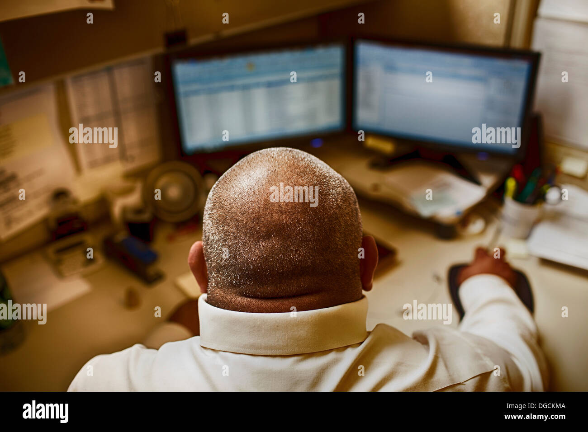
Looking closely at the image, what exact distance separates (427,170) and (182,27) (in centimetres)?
75

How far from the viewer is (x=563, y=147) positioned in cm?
141

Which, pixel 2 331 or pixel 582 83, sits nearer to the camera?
pixel 2 331

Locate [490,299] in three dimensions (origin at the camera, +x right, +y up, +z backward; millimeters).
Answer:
(389, -166, -1038)

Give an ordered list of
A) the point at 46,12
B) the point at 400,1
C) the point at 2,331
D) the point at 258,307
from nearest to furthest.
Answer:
the point at 258,307
the point at 46,12
the point at 2,331
the point at 400,1

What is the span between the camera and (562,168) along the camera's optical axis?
1.41 metres

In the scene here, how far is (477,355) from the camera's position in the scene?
792mm

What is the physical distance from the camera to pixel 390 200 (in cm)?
138

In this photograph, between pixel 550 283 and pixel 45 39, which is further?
pixel 550 283

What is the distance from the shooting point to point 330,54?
139 cm

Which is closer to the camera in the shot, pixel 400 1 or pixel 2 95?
pixel 2 95

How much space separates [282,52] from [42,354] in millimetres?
878

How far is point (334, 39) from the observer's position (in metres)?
1.37

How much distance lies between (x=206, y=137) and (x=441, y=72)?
61 centimetres

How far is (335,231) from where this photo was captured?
69 centimetres

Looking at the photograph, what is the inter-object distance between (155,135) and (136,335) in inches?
22.3

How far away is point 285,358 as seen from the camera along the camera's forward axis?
0.68 meters

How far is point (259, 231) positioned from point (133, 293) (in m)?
0.55

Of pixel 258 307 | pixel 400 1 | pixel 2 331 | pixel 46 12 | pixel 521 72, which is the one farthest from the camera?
pixel 400 1

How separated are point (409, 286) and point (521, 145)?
48cm

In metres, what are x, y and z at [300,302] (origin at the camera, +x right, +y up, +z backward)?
(0.01, -0.11, -0.68)

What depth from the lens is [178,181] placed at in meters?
1.32

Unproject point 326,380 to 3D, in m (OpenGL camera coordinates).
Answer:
(0.04, -0.21, -0.68)
